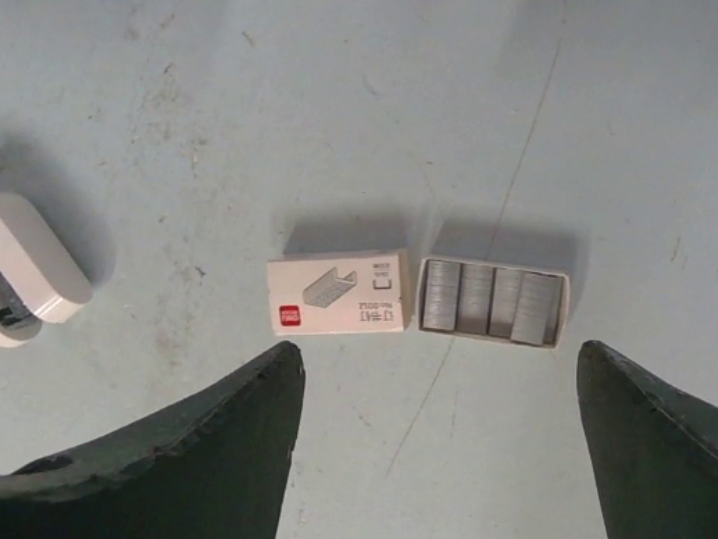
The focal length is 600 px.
which one is more distant the staples at (x=6, y=286) or the spot at pixel (x=581, y=470)

staples at (x=6, y=286)

which one is more distant the spot at pixel (x=579, y=484) or the spot at pixel (x=103, y=381)

spot at pixel (x=103, y=381)

which one is more distant the spot at pixel (x=625, y=135) or the spot at pixel (x=188, y=106)

spot at pixel (x=188, y=106)

What is the true 3D distance from the spot at pixel (x=579, y=484) to the spot at pixel (x=625, y=135), in inches?

5.6

Estimate depth: the spot at pixel (x=302, y=300). I need it in inches.

9.5

Could you estimate how far the spot at pixel (x=465, y=227) is from the camera, in inches?

9.3

